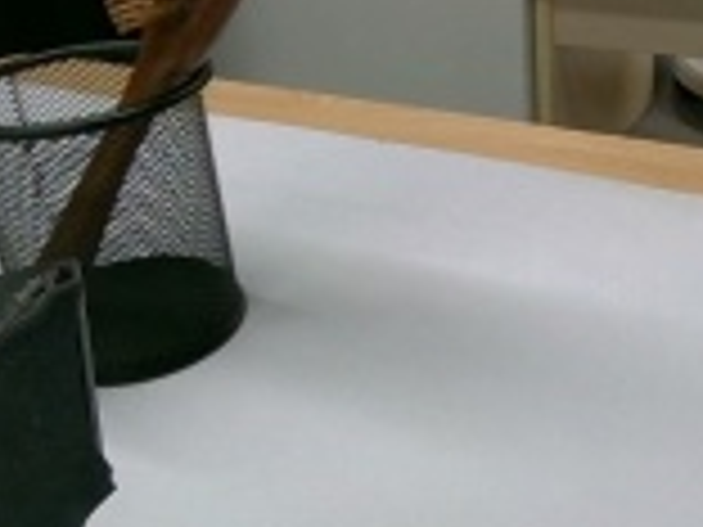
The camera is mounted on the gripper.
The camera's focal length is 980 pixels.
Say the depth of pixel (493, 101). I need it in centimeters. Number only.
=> 163.7
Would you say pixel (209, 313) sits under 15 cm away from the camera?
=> no
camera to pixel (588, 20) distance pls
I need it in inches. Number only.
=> 59.8
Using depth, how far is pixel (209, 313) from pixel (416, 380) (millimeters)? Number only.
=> 80
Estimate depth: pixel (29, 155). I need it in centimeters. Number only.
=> 31.6
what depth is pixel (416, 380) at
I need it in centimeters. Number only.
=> 33.8
